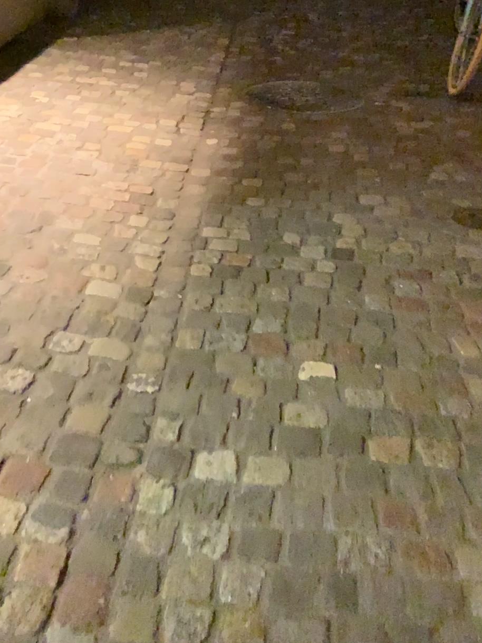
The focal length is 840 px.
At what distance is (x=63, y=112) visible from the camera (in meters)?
3.87

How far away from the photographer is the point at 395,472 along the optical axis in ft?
6.18

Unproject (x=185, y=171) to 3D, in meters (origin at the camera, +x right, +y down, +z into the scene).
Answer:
(-0.23, -0.61, 3.40)

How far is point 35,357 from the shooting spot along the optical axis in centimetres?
217

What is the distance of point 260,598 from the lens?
156 centimetres

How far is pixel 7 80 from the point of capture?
13.8 feet

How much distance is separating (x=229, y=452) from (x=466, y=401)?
642 millimetres

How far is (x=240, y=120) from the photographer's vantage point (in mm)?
4055

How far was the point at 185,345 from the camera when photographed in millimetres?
2292

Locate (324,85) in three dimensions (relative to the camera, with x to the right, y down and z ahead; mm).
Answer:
(467, -1330, 4667)

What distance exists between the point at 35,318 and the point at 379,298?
3.36ft

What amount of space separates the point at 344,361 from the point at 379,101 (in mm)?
2562

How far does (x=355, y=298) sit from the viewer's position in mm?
2573

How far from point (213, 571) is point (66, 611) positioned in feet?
0.90

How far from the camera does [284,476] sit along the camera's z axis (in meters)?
1.86

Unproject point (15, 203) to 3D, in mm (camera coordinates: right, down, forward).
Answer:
(-795, -416, 2951)

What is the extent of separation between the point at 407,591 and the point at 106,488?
0.64 meters

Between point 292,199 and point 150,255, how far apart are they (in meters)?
0.74
